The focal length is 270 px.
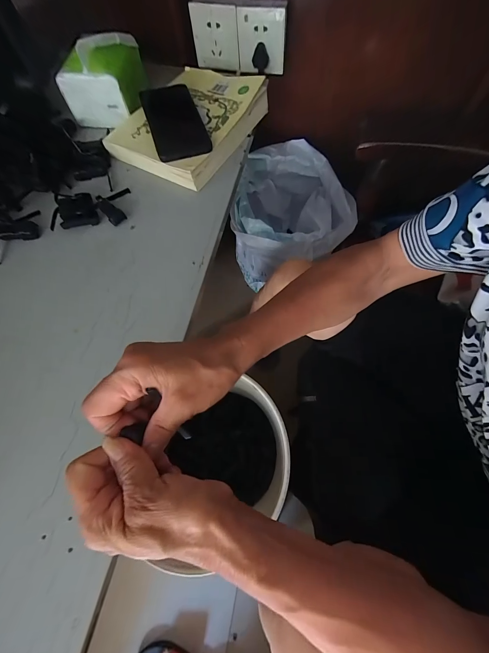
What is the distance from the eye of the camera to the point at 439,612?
0.626 ft

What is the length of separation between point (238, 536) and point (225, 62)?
0.767 metres

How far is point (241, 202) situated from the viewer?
25.39 inches

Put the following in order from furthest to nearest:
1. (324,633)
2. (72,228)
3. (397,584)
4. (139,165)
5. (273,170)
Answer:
(273,170) → (139,165) → (72,228) → (397,584) → (324,633)

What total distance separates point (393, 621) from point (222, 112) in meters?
0.603

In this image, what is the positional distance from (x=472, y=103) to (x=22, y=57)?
29.65 inches

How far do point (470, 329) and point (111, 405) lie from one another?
1.031 feet

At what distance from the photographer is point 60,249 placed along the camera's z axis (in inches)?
14.63

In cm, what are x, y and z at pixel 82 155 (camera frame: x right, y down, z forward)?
(-23.6, -25.3, 41.2)

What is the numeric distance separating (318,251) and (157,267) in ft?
1.237

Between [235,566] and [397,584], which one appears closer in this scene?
[235,566]

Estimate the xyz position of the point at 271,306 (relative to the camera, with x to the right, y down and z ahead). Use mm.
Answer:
(27, -20, 265)

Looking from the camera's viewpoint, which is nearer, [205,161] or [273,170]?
[205,161]

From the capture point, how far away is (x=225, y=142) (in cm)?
41.3

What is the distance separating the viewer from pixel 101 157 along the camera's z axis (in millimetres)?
418

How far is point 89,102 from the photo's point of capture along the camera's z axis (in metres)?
0.435

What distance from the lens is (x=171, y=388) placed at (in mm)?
194

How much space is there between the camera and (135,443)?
19.9cm

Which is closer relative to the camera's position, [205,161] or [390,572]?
[390,572]

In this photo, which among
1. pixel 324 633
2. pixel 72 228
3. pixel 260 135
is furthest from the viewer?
pixel 260 135

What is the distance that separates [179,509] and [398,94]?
76.1 cm

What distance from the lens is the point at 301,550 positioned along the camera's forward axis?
0.621 ft

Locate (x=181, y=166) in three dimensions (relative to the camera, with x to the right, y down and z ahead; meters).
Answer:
(-0.086, -0.225, 0.385)
